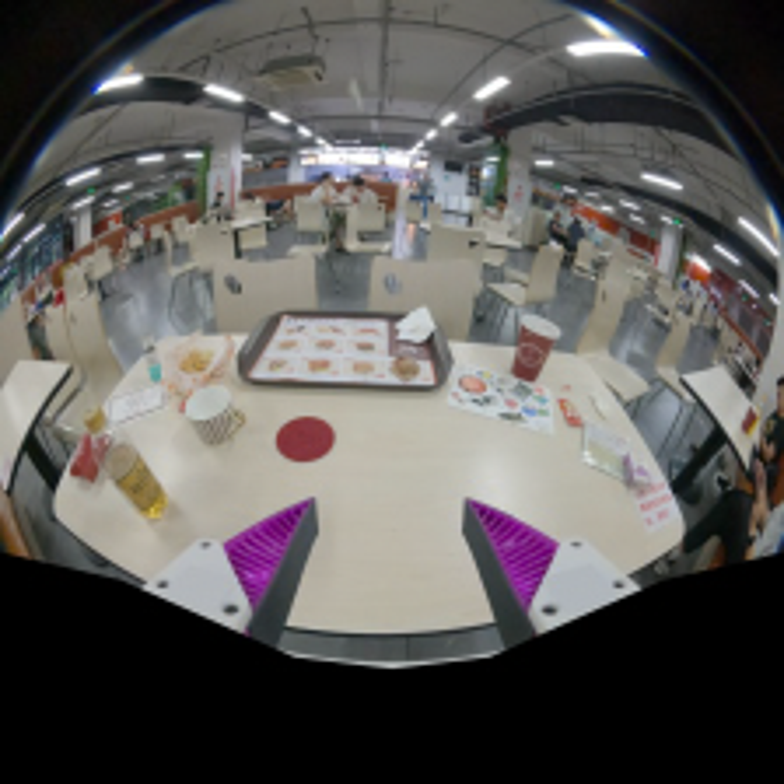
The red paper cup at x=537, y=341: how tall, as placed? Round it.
13 cm

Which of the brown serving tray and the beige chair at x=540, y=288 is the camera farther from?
the beige chair

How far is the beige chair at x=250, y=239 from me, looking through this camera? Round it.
293 cm

